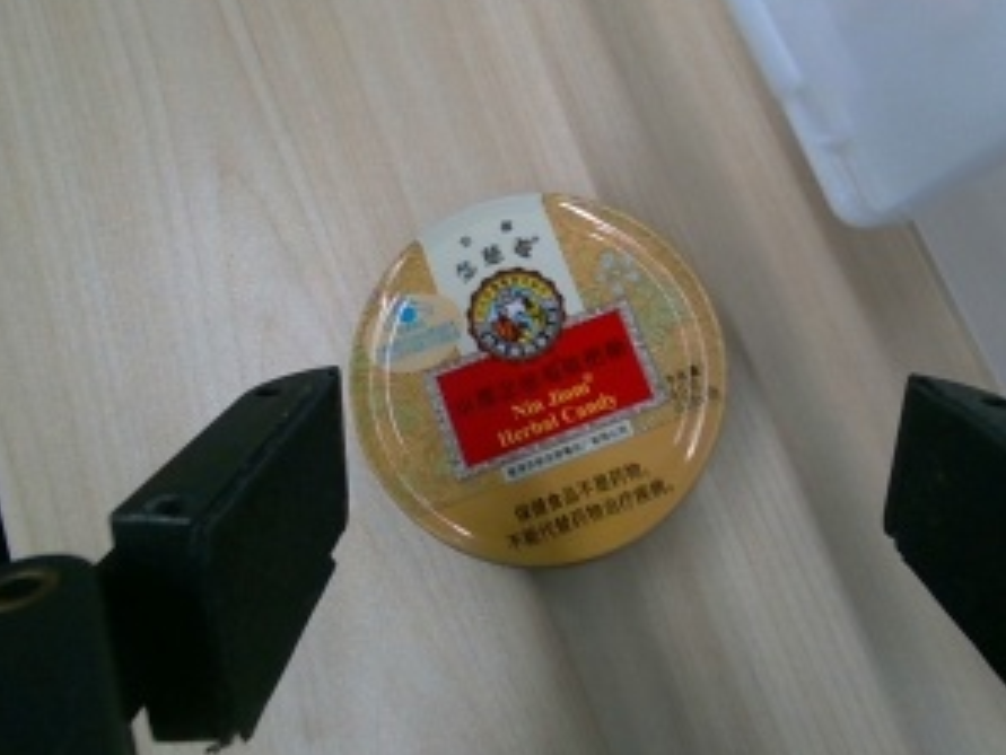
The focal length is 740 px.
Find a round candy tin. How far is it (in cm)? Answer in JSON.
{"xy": [536, 360], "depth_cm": 13.6}
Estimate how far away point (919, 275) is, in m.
0.161
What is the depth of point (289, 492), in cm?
7.9
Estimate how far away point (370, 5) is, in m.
0.179
